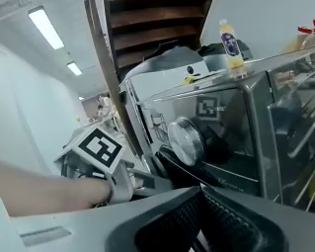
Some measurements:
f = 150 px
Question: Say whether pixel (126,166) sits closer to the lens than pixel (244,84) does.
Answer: No.

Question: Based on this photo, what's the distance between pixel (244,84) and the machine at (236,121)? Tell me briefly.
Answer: approx 1.3 in

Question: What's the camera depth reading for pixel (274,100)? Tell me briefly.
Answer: I'd say 3.8 in.

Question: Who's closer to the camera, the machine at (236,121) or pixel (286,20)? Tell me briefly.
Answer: The machine at (236,121), it seems.

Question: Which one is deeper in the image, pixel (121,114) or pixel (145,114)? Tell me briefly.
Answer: I think pixel (121,114).

